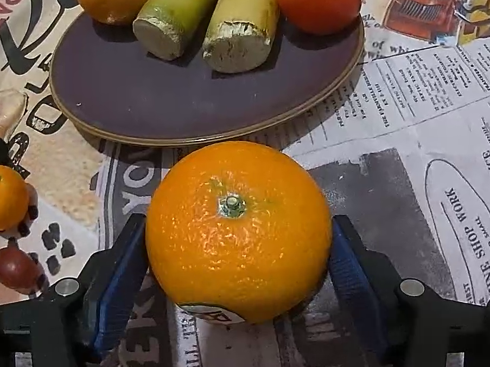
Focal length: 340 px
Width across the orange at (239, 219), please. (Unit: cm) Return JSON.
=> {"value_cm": 5.8}
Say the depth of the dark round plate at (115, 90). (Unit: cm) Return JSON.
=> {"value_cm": 18.1}
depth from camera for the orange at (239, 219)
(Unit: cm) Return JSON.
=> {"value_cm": 9.2}
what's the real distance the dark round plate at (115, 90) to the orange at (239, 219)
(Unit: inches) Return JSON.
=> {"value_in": 4.9}
